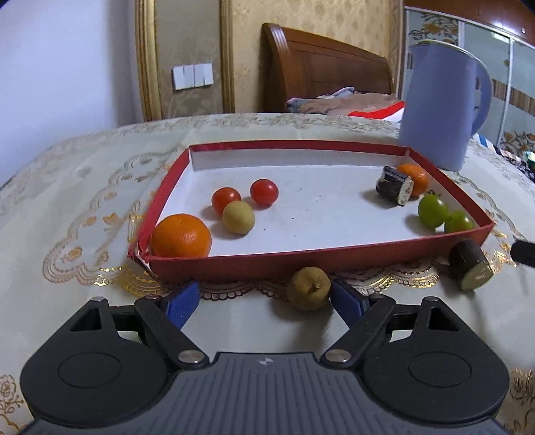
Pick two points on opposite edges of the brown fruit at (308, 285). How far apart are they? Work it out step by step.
Real size ≈ 2.9 cm
Edges: (303, 311), (312, 266)
Size in the image = √((312 - 303)² + (311 - 266)²) = 46 px
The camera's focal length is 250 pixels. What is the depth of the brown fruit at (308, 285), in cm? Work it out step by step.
Distance = focal length × real size / size in the image = 250 × 2.9 / 46 = 15.8 cm
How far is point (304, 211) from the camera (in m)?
0.246
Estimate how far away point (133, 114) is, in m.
0.805
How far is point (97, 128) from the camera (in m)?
0.720
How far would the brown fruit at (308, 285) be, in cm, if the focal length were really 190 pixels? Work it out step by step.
Distance = focal length × real size / size in the image = 190 × 2.9 / 46 = 12.0 cm
